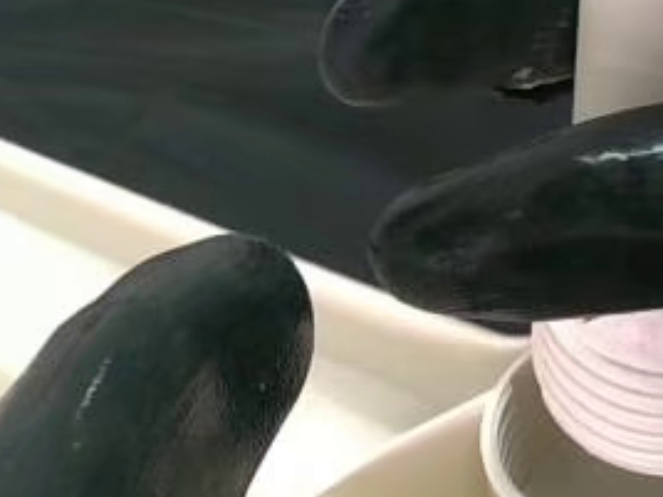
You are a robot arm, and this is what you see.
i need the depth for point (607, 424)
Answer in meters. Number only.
0.171

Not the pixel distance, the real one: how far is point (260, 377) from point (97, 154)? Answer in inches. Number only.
10.1

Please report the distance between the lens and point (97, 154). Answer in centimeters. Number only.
33.5

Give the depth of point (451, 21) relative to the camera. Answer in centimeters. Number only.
15.7

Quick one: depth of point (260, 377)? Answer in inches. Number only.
3.6

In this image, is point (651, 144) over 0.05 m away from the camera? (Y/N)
Y.

